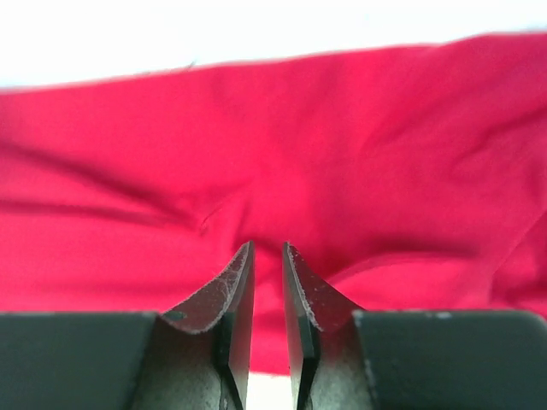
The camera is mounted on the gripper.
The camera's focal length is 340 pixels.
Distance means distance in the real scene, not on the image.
Question: How much is the distance from the spot at (415, 204) to the spot at (124, 237)? Answer in a sentence.
Answer: The distance is about 19.1 cm.

Question: If I'm looking through this camera, how far away is the spot at (273, 291)? Tell me briefly.
Answer: Looks like 22.2 cm.

Question: please estimate depth for the spot at (415, 204)
Answer in a sentence.
Answer: I'd say 19.3 cm.

Question: Range to the spot at (397, 61)? Answer in a sentence.
Answer: The depth is 17.9 cm.

